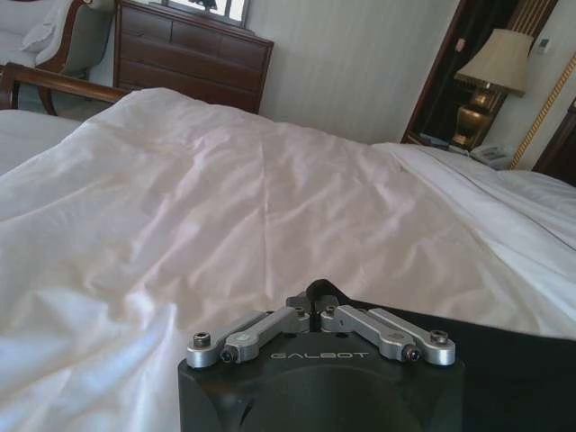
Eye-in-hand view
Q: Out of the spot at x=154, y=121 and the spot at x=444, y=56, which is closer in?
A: spot at x=154, y=121
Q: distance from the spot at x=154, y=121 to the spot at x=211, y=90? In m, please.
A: 1.85
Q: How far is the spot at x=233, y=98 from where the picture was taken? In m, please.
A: 2.84
